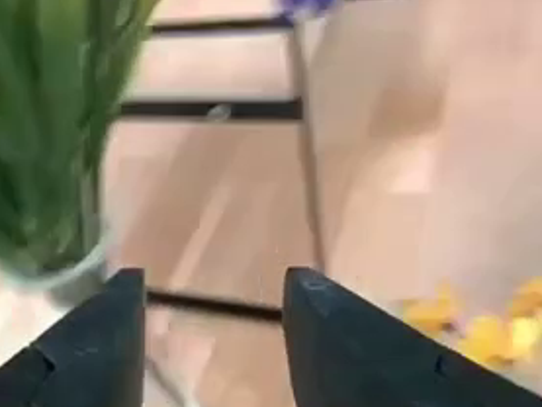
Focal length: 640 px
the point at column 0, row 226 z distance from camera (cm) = 20.4
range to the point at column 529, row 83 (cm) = 51.0
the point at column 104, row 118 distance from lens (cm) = 20.4
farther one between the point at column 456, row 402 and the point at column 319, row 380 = point at column 319, row 380
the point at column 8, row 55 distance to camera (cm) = 17.4
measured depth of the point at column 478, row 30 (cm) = 57.7
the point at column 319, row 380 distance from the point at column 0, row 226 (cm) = 14.9
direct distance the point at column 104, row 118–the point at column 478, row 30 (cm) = 45.2
